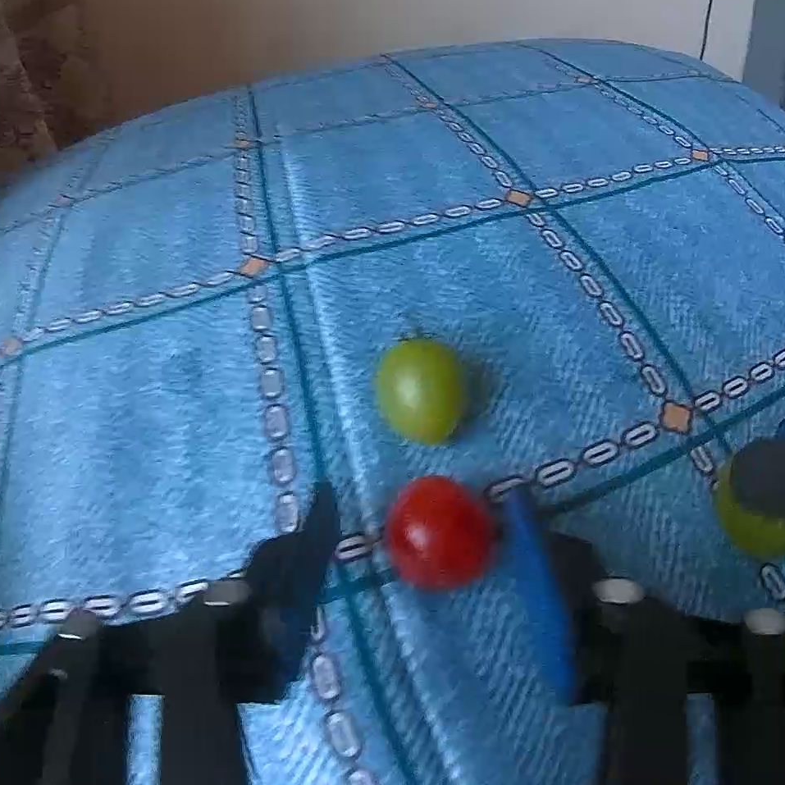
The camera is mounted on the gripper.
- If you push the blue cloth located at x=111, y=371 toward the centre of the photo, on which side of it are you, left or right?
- left
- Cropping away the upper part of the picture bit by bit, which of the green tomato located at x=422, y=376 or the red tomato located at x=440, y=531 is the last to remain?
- the red tomato
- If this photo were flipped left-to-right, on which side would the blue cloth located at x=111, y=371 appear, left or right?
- right
